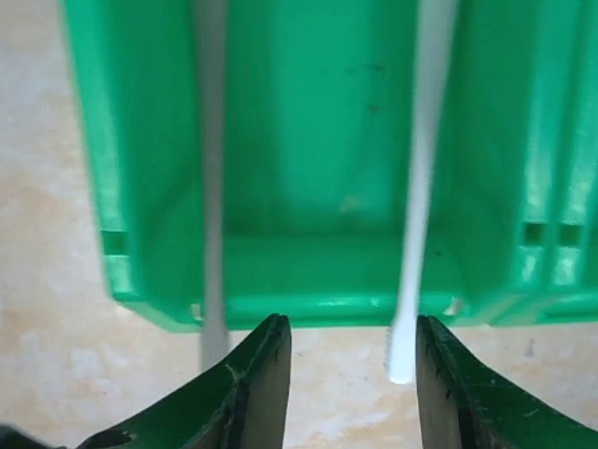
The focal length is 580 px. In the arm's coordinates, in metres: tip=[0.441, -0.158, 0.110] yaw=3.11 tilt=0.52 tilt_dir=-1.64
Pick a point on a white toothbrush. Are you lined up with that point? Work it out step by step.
White toothbrush: at (442, 9)
Where the gripper would land: (347, 233)
Gap right in the picture ≈ 0.030 m
Gap up in the picture ≈ 0.081 m
Picture right, in the arm's axes = (cos(yaw), sin(yaw)) = (cos(3.11), sin(3.11)) = (-1.000, 0.032)
Picture up, in the arm's axes = (-sin(yaw), cos(yaw)) = (-0.032, -1.000)
Move = gap right × picture right + gap up × picture up = 0.030 × (-1.000, 0.032) + 0.081 × (-0.032, -1.000) = (-0.033, -0.080) m
Goal = tip + move = (0.441, -0.158) + (-0.033, -0.080) = (0.408, -0.238) m
Distance to move = √((-0.033)² + (-0.080)²) = 0.087 m
Lined up (within 0.02 m)? 0.087 ≥ 0.02, so no
